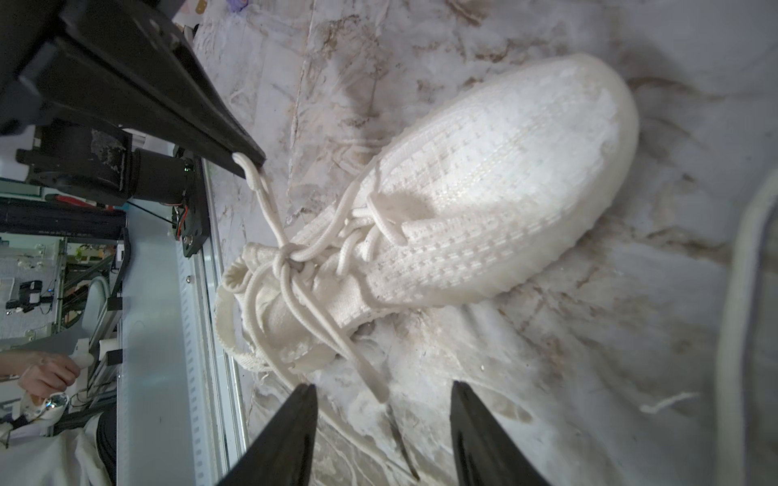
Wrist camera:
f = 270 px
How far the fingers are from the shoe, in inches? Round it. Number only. 3
